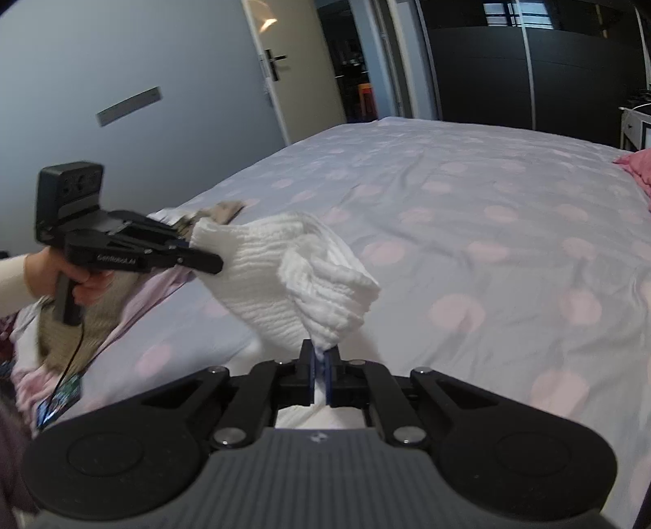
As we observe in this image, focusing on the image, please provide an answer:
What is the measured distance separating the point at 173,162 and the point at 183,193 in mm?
210

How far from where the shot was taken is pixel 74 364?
0.417 m

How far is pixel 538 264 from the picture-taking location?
38.3 centimetres

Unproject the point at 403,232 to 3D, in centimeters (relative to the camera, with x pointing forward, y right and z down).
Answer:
(53.7, 13.9, -5.7)

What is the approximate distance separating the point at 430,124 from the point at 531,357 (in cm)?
115.5

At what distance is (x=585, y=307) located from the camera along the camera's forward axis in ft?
0.965

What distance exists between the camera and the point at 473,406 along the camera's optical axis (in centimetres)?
6.9

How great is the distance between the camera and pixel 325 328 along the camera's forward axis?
14.2cm

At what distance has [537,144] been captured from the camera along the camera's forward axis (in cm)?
79.3

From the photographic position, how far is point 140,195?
1555mm

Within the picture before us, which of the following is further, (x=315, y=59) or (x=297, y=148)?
(x=315, y=59)

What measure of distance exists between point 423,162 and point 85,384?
96.0 centimetres

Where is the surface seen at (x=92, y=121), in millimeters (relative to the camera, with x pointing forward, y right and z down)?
(1200, -1294, -813)

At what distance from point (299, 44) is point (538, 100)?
1.757 meters

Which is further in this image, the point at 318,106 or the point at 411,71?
the point at 318,106

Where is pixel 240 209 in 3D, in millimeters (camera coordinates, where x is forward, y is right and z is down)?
(829, -238, -154)

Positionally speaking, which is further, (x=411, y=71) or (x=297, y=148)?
(x=411, y=71)

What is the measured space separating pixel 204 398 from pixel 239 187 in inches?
40.71

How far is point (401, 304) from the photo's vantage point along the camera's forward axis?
0.396 m

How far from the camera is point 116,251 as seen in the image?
0.218 meters

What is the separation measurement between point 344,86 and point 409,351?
3.718m

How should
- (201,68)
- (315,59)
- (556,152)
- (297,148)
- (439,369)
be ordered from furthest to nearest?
(315,59)
(201,68)
(297,148)
(556,152)
(439,369)

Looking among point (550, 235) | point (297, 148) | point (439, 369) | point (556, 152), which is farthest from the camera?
point (297, 148)
